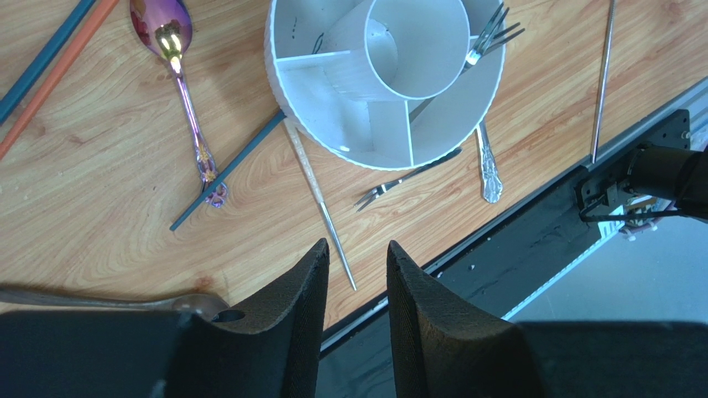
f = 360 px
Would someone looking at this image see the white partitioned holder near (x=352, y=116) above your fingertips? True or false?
true
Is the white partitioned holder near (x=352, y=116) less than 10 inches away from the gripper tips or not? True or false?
true
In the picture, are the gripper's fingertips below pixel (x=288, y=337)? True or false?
false
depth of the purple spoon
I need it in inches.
9.3
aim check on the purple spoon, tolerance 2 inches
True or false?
false
